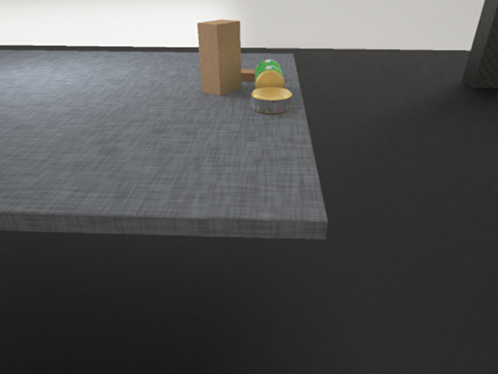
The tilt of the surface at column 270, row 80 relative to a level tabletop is 90°.
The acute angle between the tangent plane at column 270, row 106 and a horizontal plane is 90°.
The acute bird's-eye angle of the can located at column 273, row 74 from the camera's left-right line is 89°.
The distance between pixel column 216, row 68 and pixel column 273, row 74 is 5.2 inches.
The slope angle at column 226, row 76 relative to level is 90°.
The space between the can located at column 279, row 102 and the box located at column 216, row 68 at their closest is 4.1 inches.
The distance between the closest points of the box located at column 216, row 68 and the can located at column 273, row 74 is 1.3 inches.
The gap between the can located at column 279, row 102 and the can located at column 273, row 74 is 0.5 inches.
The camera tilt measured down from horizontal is 30°.
